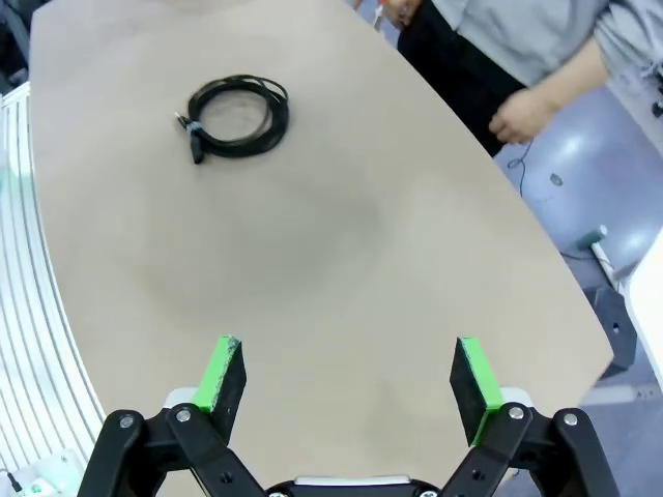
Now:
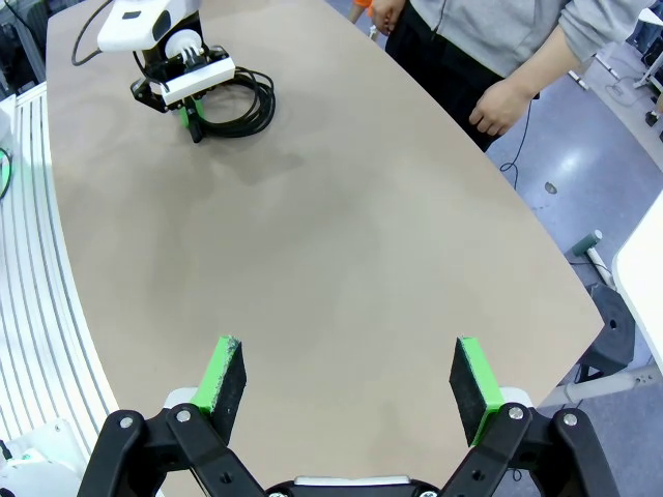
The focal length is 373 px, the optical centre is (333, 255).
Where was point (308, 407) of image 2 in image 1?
[323, 457]
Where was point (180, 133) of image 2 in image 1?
[177, 150]
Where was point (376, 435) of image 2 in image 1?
hidden
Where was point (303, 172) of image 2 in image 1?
[314, 198]
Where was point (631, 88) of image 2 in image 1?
[638, 77]
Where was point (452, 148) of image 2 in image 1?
[473, 167]
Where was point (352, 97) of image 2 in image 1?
[367, 107]
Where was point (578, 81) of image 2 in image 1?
hidden
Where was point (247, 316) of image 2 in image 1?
[258, 365]
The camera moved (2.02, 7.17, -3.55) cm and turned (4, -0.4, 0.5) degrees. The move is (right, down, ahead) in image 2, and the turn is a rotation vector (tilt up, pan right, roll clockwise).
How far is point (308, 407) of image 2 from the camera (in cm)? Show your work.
In image 1: (323, 457)
Lens distortion: too large to triangulate
Depth ≈ 35.8 cm
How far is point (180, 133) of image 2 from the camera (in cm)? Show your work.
In image 1: (177, 150)
Lens distortion: too large to triangulate
Depth ≈ 47.9 cm
